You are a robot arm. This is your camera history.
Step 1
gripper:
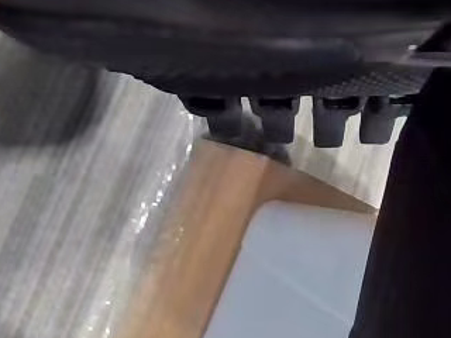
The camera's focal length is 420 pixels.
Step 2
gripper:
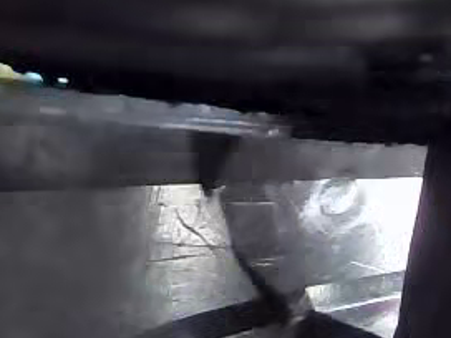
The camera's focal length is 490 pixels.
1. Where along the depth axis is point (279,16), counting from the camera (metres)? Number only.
0.048
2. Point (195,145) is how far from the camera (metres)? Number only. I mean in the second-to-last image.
0.772
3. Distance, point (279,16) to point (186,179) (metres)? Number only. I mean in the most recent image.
0.044
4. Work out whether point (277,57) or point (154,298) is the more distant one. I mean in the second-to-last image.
point (154,298)
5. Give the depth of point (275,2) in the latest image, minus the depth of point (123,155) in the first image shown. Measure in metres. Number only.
-0.685
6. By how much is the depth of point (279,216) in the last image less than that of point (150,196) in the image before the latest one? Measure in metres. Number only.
0.674
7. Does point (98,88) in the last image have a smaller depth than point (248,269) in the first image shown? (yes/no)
Yes.
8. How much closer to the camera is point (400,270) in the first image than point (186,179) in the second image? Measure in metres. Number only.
0.031
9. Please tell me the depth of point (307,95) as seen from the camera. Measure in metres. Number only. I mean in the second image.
0.066
